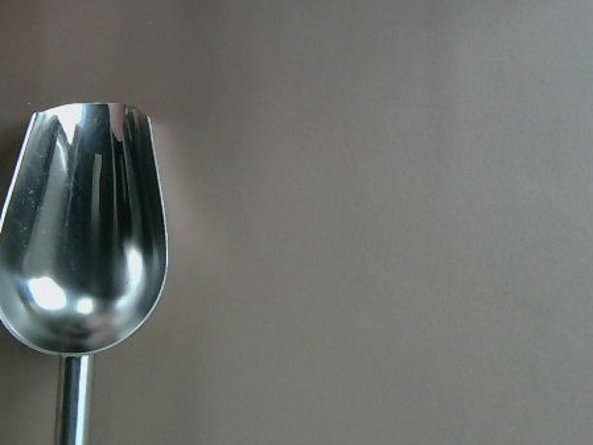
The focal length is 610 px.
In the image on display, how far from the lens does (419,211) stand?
1.215 ft

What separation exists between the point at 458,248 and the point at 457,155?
0.056 m

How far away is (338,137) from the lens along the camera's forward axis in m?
0.369

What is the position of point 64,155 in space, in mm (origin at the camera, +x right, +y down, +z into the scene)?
(-135, -39, 347)

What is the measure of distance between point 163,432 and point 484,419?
190mm

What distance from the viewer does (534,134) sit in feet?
1.218

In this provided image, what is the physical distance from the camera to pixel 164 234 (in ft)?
1.114

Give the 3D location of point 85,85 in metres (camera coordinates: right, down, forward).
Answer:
(-0.130, -0.084, 0.365)

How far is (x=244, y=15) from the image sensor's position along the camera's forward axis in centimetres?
36.6

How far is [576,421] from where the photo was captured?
14.72 inches

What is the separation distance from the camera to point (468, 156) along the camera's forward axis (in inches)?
14.59

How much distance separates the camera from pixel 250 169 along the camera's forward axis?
0.368 meters

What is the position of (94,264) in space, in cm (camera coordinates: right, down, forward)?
(-11.5, 2.4, 34.5)

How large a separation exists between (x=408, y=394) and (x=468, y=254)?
90mm

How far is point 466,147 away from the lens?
0.370 meters

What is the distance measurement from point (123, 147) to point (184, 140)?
0.120 ft

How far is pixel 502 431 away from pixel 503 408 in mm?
13

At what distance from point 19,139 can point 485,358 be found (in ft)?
1.018
